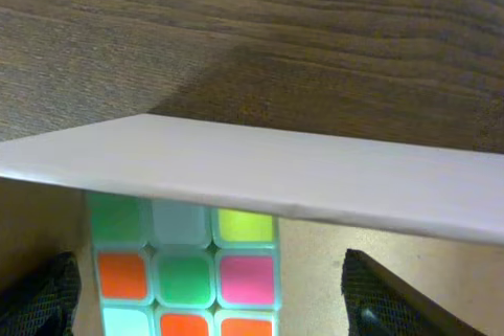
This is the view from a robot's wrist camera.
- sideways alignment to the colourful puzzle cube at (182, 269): 0.6 centimeters left
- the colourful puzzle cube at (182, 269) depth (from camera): 10.3 centimeters
